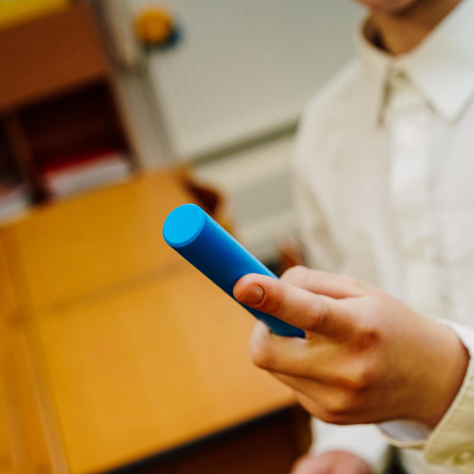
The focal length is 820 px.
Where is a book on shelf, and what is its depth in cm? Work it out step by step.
Location: (85, 172)
Endpoints: (44, 181), (129, 161)
Span in pixels = √((129 - 44)² + (181 - 161)²) = 87 px
Real span ≈ 18.7 cm
Depth = focal length · real span / span in pixels = 820 · 18.7 / 87 = 176.3 cm
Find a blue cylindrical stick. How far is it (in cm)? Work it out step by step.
Location: (217, 256)
Endpoints: (172, 211), (304, 336)
Span in pixels = √((304 - 172)² + (336 - 211)²) = 182 px
Real span ≈ 10.7 cm
Depth = focal length · real span / span in pixels = 820 · 10.7 / 182 = 48.2 cm
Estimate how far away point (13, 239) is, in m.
1.451
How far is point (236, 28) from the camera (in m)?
1.889
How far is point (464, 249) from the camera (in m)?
0.750
